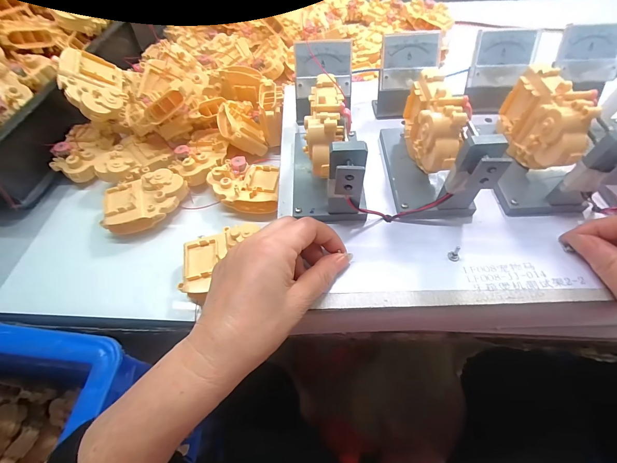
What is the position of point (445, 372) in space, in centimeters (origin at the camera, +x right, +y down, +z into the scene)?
(36.8, 37.9, 77.5)

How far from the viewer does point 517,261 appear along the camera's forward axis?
24.2 cm

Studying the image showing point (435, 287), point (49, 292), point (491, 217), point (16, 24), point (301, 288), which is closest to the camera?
point (301, 288)

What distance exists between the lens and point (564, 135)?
0.754 ft

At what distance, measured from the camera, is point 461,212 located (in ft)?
0.879

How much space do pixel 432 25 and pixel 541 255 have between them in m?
0.495

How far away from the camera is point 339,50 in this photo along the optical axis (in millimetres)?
315

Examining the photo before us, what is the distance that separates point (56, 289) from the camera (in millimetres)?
335

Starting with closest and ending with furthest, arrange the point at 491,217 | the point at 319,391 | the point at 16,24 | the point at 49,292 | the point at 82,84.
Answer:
the point at 491,217 → the point at 49,292 → the point at 82,84 → the point at 16,24 → the point at 319,391

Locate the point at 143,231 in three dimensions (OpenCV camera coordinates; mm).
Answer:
(-201, 0, 353)

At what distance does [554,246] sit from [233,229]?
30.2 cm

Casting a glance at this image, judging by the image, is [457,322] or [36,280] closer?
[457,322]

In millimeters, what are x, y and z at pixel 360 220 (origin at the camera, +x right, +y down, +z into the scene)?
(49, -10, 270)

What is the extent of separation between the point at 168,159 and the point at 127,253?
138 mm

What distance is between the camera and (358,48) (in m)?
0.535

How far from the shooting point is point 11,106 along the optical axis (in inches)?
14.03

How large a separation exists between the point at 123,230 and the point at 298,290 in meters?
0.263

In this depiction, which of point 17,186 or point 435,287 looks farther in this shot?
point 17,186

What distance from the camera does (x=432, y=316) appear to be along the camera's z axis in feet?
0.923

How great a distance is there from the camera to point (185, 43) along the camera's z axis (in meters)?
0.570

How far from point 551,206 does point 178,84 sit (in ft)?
1.419

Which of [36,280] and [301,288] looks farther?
[36,280]

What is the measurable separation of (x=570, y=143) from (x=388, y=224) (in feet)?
0.501
